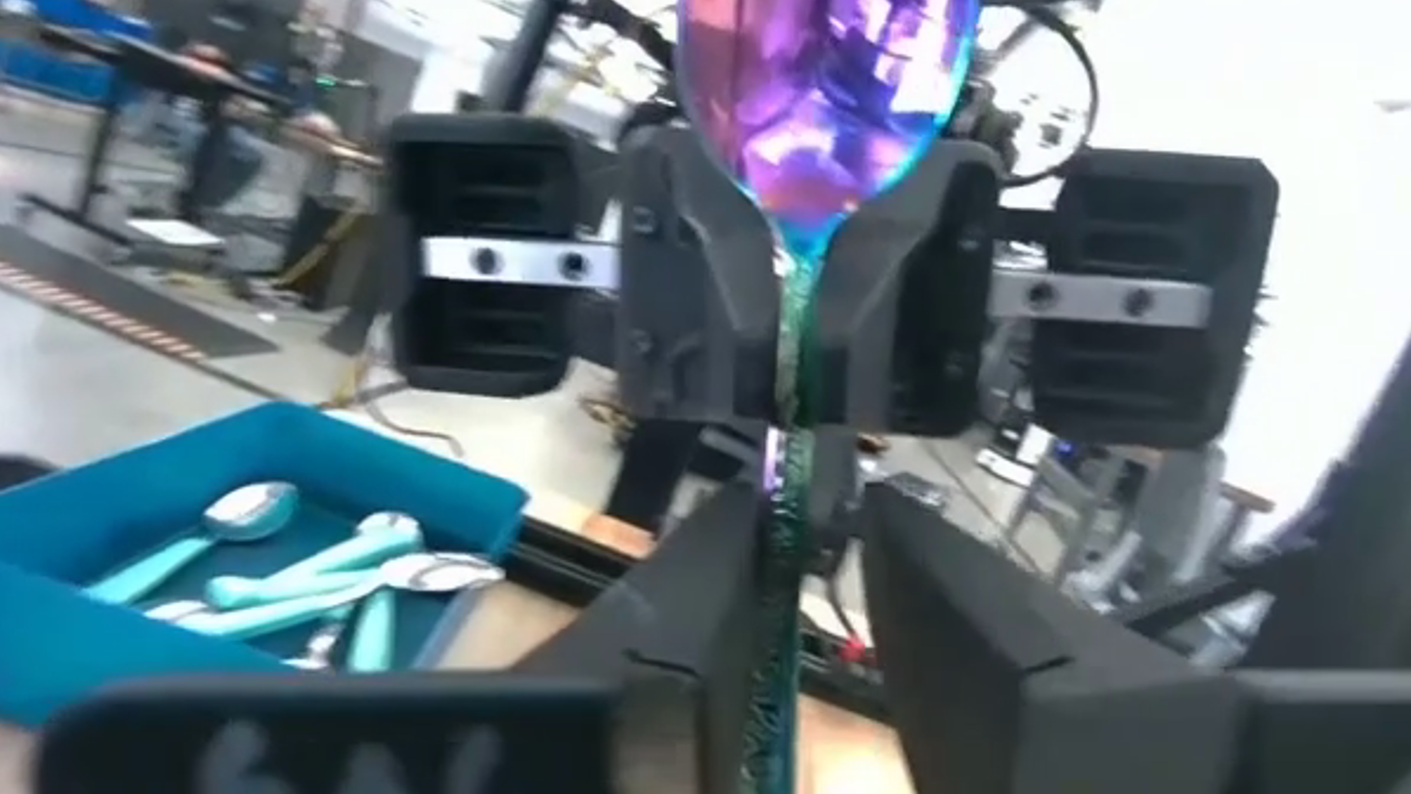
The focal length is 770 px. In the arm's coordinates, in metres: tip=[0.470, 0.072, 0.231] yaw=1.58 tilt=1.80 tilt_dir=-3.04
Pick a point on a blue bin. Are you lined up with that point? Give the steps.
Blue bin: pixel (79, 523)
Going straight down, the gripper lands at: (810, 514)
Offset right in the image: about -0.276 m
Offset up in the image: about 0.246 m
Image right, in the arm's axes = (cos(yaw), sin(yaw)) = (cos(1.58), sin(1.58)) = (-0.009, 1.000)
Image up, in the arm's axes = (-sin(yaw), cos(yaw)) = (-1.000, -0.009)
Move = offset right * image right + offset up * image up = -0.276 * (-0.009, 1.000) + 0.246 * (-1.000, -0.009) = (-0.244, -0.278) m
New position = tip + move = (0.470, 0.072) + (-0.244, -0.278) = (0.226, -0.206) m
Distance to move = sqrt((-0.244)^2 + (-0.278)^2) = 0.370 m
Lined up (within 0.02 m)? 0.370 >= 0.02, so no
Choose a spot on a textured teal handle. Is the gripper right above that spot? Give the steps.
Textured teal handle: pixel (251, 622)
Going straight down, the gripper lands at: (810, 514)
Offset right in the image: about -0.171 m
Offset up in the image: about 0.219 m, after correcting for the viewing angle (in raw pixels, the point is below the landing spot)
Image right, in the arm's axes = (cos(yaw), sin(yaw)) = (cos(1.58), sin(1.58)) = (-0.009, 1.000)
Image up, in the arm's axes = (-sin(yaw), cos(yaw)) = (-1.000, -0.009)
Move = offset right * image right + offset up * image up = -0.171 * (-0.009, 1.000) + 0.219 * (-1.000, -0.009) = (-0.217, -0.173) m
New position = tip + move = (0.470, 0.072) + (-0.217, -0.173) = (0.253, -0.101) m
Distance to move = sqrt((-0.217)^2 + (-0.173)^2) = 0.278 m
Lined up (within 0.02 m)? 0.278 >= 0.02, so no
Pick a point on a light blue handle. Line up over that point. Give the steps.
Light blue handle: pixel (173, 554)
Going straight down, the gripper lands at: (810, 514)
Offset right in the image: about -0.252 m
Offset up in the image: about 0.284 m, after correcting for the viewing angle (in raw pixels, the point is below the landing spot)
Image right, in the arm's axes = (cos(yaw), sin(yaw)) = (cos(1.58), sin(1.58)) = (-0.009, 1.000)
Image up, in the arm's axes = (-sin(yaw), cos(yaw)) = (-1.000, -0.009)
Move = offset right * image right + offset up * image up = -0.252 * (-0.009, 1.000) + 0.284 * (-1.000, -0.009) = (-0.282, -0.255) m
New position = tip + move = (0.470, 0.072) + (-0.282, -0.255) = (0.188, -0.183) m
Distance to move = sqrt((-0.282)^2 + (-0.255)^2) = 0.380 m
Lined up to begin with (within 0.02 m)? 0.380 >= 0.02, so no
